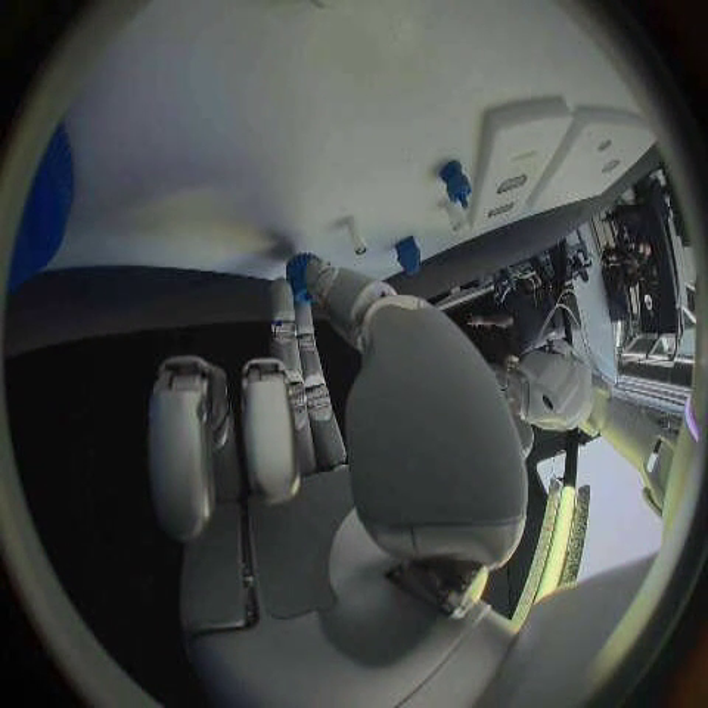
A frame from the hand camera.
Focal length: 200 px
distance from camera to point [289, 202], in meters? around 0.086 meters
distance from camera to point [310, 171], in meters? around 0.072 meters
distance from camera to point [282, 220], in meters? around 0.096 meters
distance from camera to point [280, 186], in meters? around 0.074 meters
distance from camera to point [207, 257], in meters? around 0.096 meters
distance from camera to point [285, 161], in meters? around 0.063 meters
